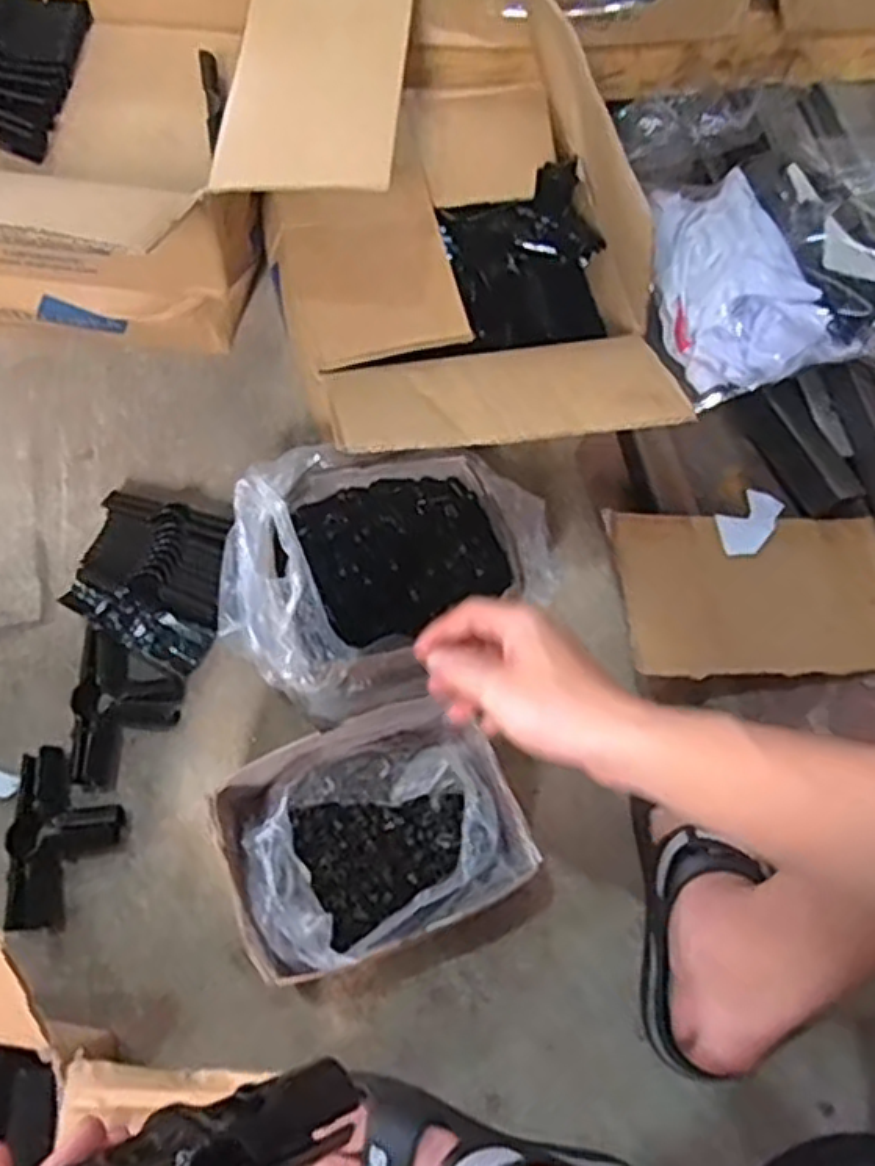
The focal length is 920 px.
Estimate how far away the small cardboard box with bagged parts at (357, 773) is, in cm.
68.6
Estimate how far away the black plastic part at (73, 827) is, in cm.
71.9
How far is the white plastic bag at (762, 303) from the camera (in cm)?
84.0
